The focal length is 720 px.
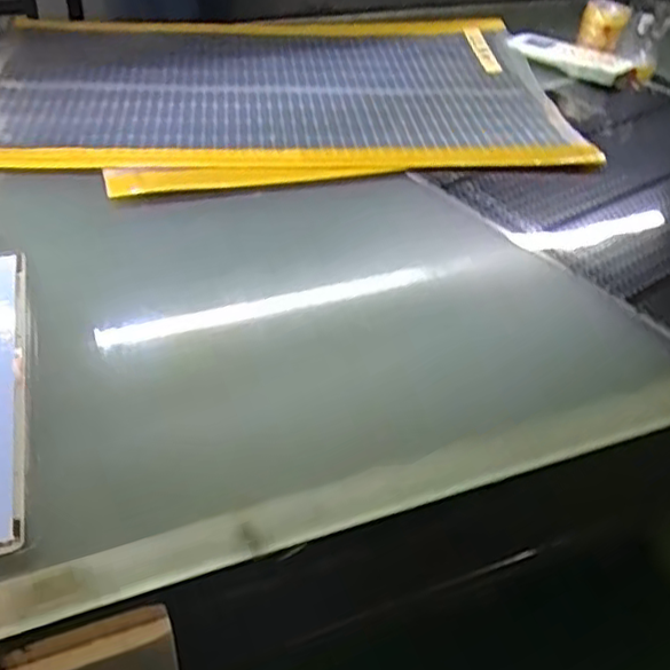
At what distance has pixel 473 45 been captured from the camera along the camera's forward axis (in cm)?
91.4

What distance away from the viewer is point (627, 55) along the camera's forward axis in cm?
91.4

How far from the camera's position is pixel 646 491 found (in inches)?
50.28

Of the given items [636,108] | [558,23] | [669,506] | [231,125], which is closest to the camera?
[231,125]

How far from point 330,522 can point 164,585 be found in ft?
0.306

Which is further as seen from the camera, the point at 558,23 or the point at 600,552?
the point at 600,552

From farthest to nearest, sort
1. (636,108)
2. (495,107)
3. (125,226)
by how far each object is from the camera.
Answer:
(636,108), (495,107), (125,226)

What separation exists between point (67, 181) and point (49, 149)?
0.050 m

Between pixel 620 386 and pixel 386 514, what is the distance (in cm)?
20.8

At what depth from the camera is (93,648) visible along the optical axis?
1.187ft

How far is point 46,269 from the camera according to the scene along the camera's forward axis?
71.9 centimetres

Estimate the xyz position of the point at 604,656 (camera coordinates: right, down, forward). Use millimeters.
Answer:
(487, 583, 1307)

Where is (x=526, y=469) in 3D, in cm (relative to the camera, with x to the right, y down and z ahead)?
(11.4, 8.0, 43.3)

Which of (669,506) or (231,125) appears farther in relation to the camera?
(669,506)

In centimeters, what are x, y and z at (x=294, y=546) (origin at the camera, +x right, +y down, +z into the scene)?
(-2.2, 11.4, 38.2)

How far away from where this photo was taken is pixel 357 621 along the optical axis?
1.650 feet

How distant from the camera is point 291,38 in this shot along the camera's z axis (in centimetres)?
86.8

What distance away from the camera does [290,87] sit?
0.797m

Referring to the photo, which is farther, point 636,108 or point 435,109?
point 636,108

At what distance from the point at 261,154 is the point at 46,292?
27.9cm

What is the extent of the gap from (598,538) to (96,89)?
43.28 inches

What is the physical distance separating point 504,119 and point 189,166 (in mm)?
343

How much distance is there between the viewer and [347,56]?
34.55 inches
